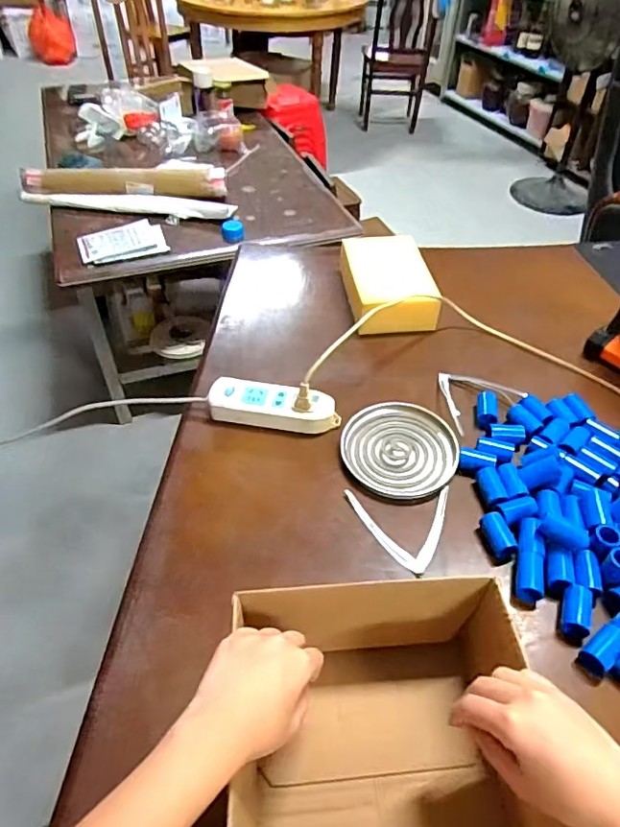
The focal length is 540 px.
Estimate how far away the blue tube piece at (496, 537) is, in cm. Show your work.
Edge pixels: (484, 514), (510, 560)
True span ≈ 5.9 cm
Span in pixels = √((510 − 484)² + (560 − 514)²) = 53 px
Distance from the camera = focal length × true span / span in pixels = 540 × 5.9 / 53 = 60.1 cm
